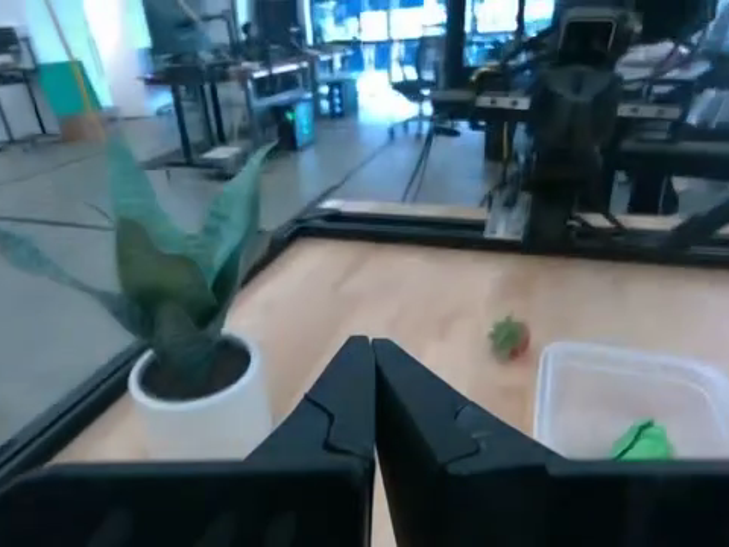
> Estimate the camera's range to the tupperware at (632, 398). Answer in m.
0.4 meters.
> What's the length of the vector from the tupperware at (632, 398) to the spot at pixel (301, 186)? Answer in m.
3.7 meters.
> What's the distance from my viewpoint to the spot at pixel (312, 145)? Answer in m.
5.1 meters.
> Estimate depth: the spot at pixel (140, 120). Answer in m.
5.2 meters.
> So how far away from us is the spot at pixel (55, 101) in this picture? Answer in m.
5.4 meters.
> Tell me which of the spot at pixel (345, 52) and the spot at pixel (301, 186) is more distant from the lens.
The spot at pixel (345, 52).
